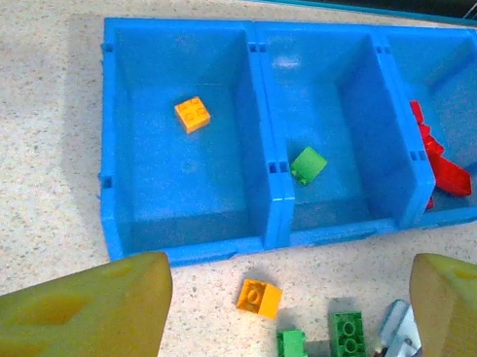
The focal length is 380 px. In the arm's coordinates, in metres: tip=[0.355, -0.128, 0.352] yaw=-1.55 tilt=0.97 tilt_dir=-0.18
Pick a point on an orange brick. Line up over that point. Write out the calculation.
Orange brick: pixel (259, 297)
Spot straight below the gripper: (198, 311)
Gap right in the picture ≈ 0.058 m
Gap up in the picture ≈ 0.015 m
Picture right, in the arm's axes = (cos(yaw), sin(yaw)) = (cos(-1.55), sin(-1.55)) = (0.021, -1.000)
Picture up, in the arm's axes = (-sin(yaw), cos(yaw)) = (1.000, 0.021)
Move = gap right * picture right + gap up * picture up = 0.058 * (0.021, -1.000) + 0.015 * (1.000, 0.021) = (0.016, -0.058) m
Goal = tip + move = (0.355, -0.128) + (0.016, -0.058) = (0.371, -0.186) m
Length of the move = sqrt(0.016^2 + (-0.058)^2) = 0.060 m
Already lined up (within 0.02 m)? 0.060 >= 0.02, so no
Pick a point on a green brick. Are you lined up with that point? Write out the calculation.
Green brick: pixel (309, 165)
Spot straight below the gripper: (198, 311)
Gap right in the picture ≈ 0.110 m
Gap up in the picture ≈ 0.161 m
Picture right, in the arm's axes = (cos(yaw), sin(yaw)) = (cos(-1.55), sin(-1.55)) = (0.021, -1.000)
Picture up, in the arm's axes = (-sin(yaw), cos(yaw)) = (1.000, 0.021)
Move = gap right * picture right + gap up * picture up = 0.110 * (0.021, -1.000) + 0.161 * (1.000, 0.021) = (0.163, -0.107) m
Goal = tip + move = (0.355, -0.128) + (0.163, -0.107) = (0.518, -0.235) m
Length of the move = sqrt(0.163^2 + (-0.107)^2) = 0.195 m
Lined up (within 0.02 m)? 0.195 >= 0.02, so no
